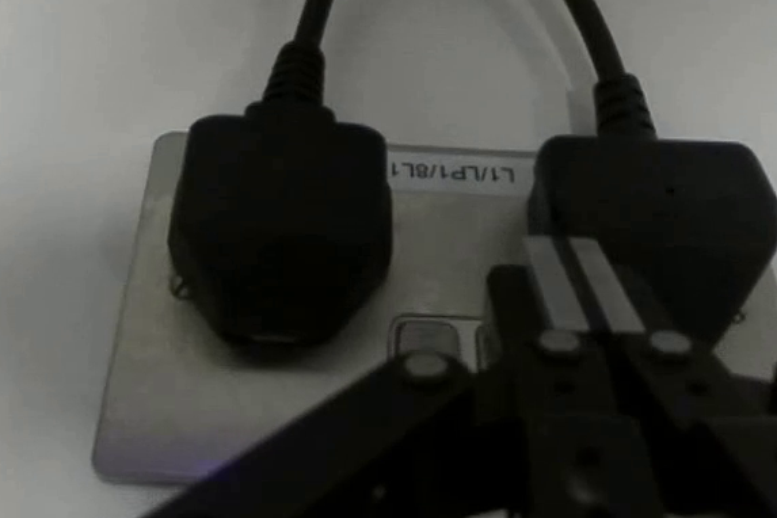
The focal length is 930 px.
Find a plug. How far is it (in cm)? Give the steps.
Position in the image: (280, 220)
Endpoints: (184, 284), (381, 137)
Apparent size = sqrt((381 - 184)**2 + (284 - 137)**2) = 246 px
Actual size ~ 5.2 cm
Depth = focal length * actual size / apparent size = 930 * 5.2 / 246 = 19.7 cm
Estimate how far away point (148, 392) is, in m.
0.183
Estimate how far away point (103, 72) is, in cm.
23.9
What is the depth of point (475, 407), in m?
0.120
